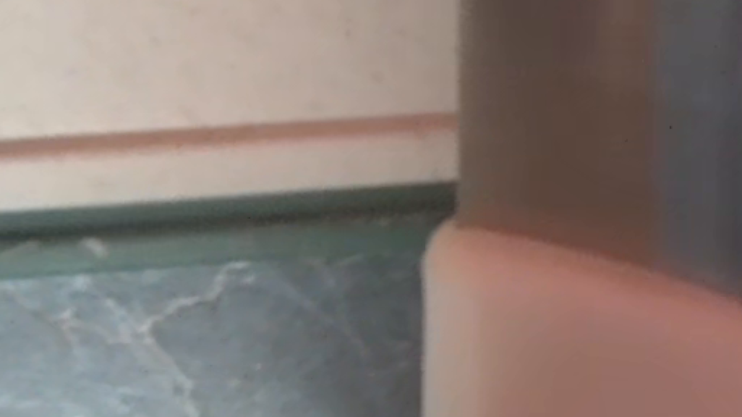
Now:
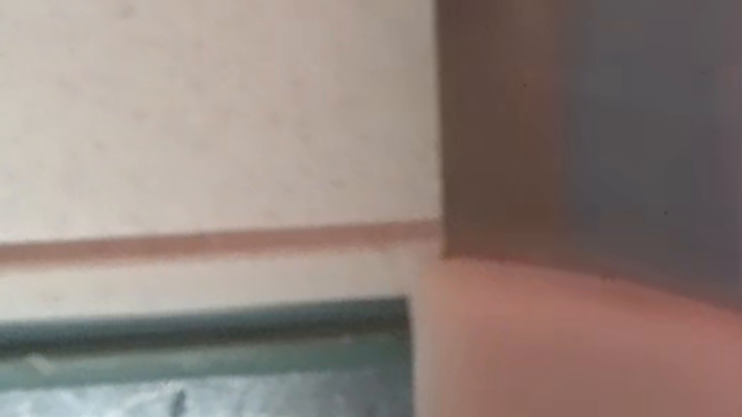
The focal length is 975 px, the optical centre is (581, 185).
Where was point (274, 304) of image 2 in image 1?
[311, 204]
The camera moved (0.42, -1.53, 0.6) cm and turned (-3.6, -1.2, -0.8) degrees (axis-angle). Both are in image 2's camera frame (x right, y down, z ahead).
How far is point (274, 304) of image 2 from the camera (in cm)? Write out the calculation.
Same point in image 1: (311, 204)
Lens distortion: small, but non-square pixels can throw off triangulation
Depth by eye ≈ 9.2 cm
